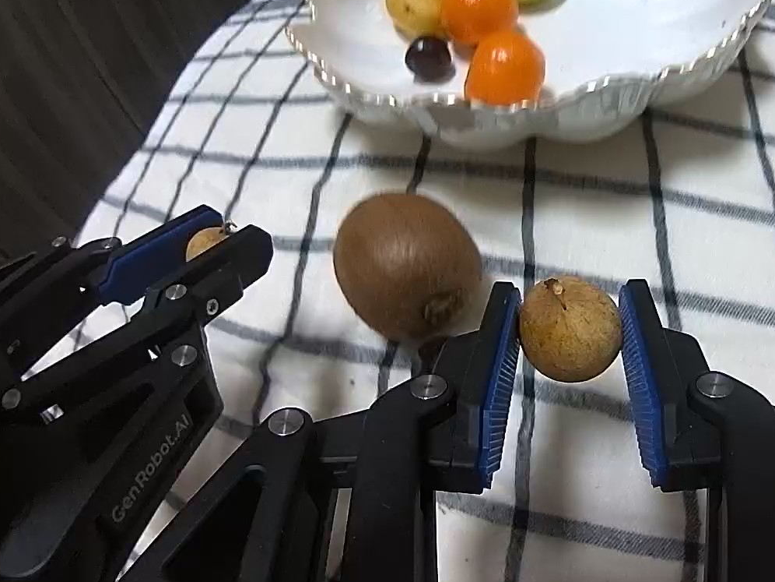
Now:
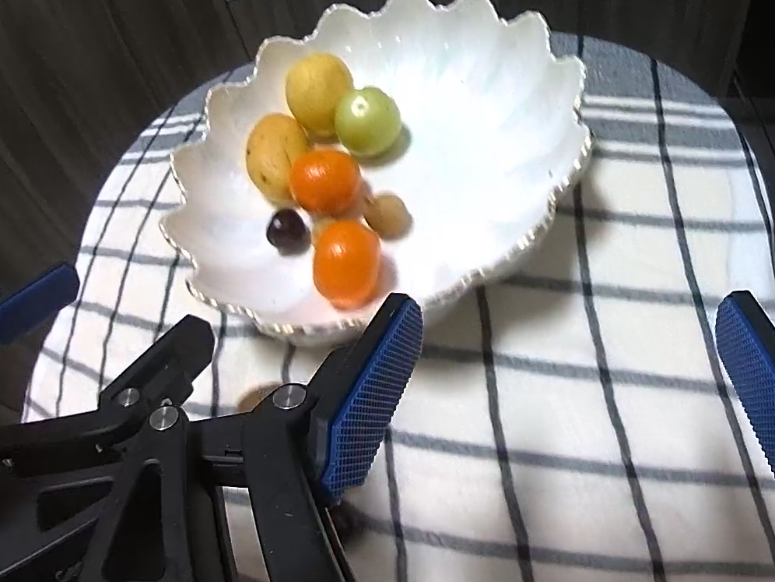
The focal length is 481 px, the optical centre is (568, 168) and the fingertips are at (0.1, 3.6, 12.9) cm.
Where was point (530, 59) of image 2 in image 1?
out of view
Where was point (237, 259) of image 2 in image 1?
[369, 76]
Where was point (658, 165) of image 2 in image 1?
out of view
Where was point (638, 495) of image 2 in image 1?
out of view
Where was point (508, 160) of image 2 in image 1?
[672, 16]
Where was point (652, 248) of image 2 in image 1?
out of view
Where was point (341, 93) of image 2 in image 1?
out of view
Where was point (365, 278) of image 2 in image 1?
[530, 84]
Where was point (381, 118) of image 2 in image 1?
out of view
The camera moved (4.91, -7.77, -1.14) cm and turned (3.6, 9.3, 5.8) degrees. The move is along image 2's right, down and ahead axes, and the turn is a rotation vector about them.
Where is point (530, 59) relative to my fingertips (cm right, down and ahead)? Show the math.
In image 1: out of view, so can't triangulate
Depth by eye ≈ 32.7 cm
Right of the camera ≈ -2.7 cm
Down from the camera ≈ -7.6 cm
Offset = (right, down, depth) - fingertips = (-2.7, -7.6, 32.7) - (0.1, 3.6, 12.9) = (-2.8, -11.2, 19.8) cm
Would closing now pinch that exact spot? no
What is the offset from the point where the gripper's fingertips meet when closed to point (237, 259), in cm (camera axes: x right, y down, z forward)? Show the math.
In image 1: (369, 76)
Lens distortion: too large to triangulate
Depth by eye ≈ 24.8 cm
Right of the camera ≈ -21.0 cm
Down from the camera ≈ 5.7 cm
Offset = (right, down, depth) - fingertips = (-21.0, 5.7, 24.8) - (0.1, 3.6, 12.9) = (-21.1, 2.1, 11.9) cm
Would closing now pinch that exact spot? no
